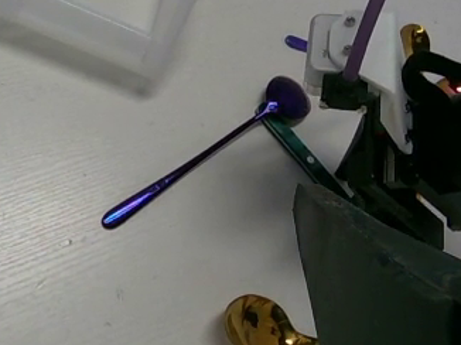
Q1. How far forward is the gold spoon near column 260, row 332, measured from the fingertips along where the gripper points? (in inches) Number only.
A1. 1.5

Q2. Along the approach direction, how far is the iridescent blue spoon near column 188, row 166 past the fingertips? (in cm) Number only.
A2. 15.1

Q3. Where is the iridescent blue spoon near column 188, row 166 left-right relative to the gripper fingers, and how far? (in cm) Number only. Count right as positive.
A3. 2.4

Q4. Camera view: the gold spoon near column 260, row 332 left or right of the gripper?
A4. right

